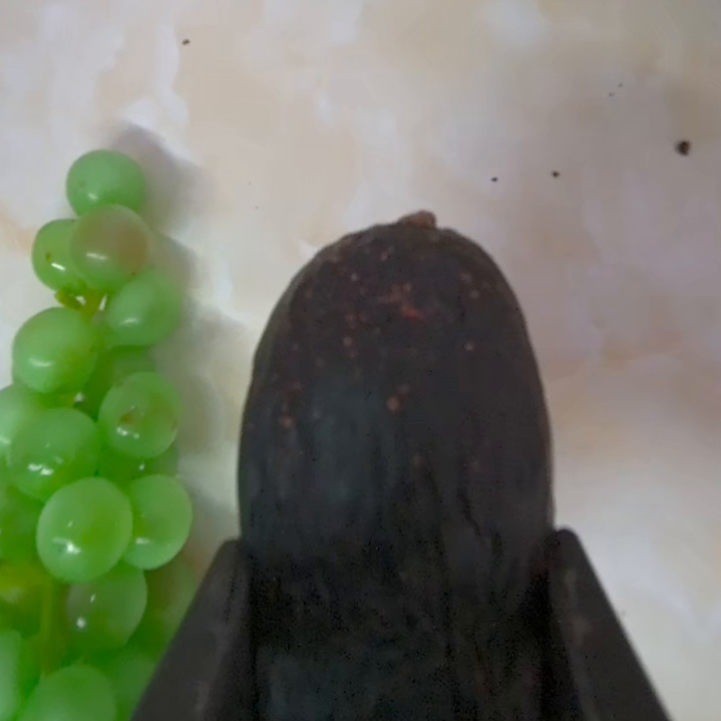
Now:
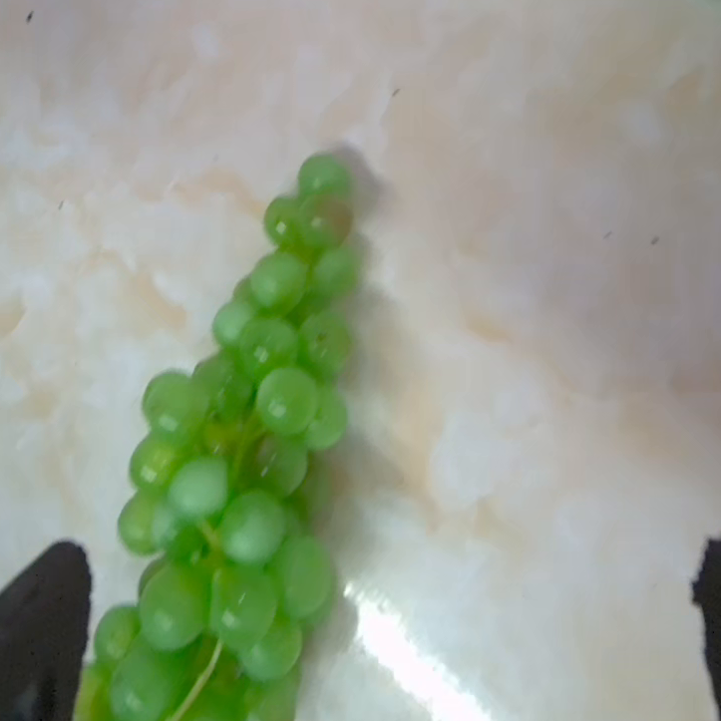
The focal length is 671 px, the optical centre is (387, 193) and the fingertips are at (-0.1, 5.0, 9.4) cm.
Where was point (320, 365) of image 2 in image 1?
[135, 453]
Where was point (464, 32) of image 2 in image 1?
out of view
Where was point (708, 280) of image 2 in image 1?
[631, 211]
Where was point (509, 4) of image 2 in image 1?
out of view
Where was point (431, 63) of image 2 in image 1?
out of view
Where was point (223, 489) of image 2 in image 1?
[11, 684]
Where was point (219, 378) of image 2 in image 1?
out of view
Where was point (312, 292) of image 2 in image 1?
[113, 350]
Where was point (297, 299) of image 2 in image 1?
[90, 367]
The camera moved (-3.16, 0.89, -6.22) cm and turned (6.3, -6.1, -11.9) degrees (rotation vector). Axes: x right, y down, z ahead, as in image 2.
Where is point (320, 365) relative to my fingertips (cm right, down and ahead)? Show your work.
Same point in image 1: (135, 453)
Lens distortion: small
With the camera's turn undone = (135, 453) rotated by (-6.3, 6.1, 11.9) degrees = (149, 478)
Disparity in x = 149 - 320 = -171 px
Pixels from centre = 149 - 387 = -238 px
Depth = (focal length * move right - pixels from centre * move ahead) / disparity = (671 * (-3.16) - (-238) * (-6.22)) / (-171) = (-2120.36 - 1480.36) / (-171) = -3600.72 / (-171) = 21.1 cm
Right of the camera ~ -2.1 cm
Down from the camera ~ 5.1 cm
Offset = (right, down, depth) - fingertips = (-2.1, 5.1, 21.1) - (-0.1, 5.0, 9.4) = (-2.0, 0.1, 11.7) cm
Is that point where the fingertips would close? no
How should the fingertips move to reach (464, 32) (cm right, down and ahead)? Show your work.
Same point in image 1: out of view, so can't triangulate
Depth ~ 25.1 cm
Right of the camera ~ 2.9 cm
Down from the camera ~ -5.6 cm
Offset = (right, down, depth) - fingertips = (2.9, -5.6, 25.1) - (-0.1, 5.0, 9.4) = (3.0, -10.6, 15.7) cm
Is that point where the fingertips would close? no
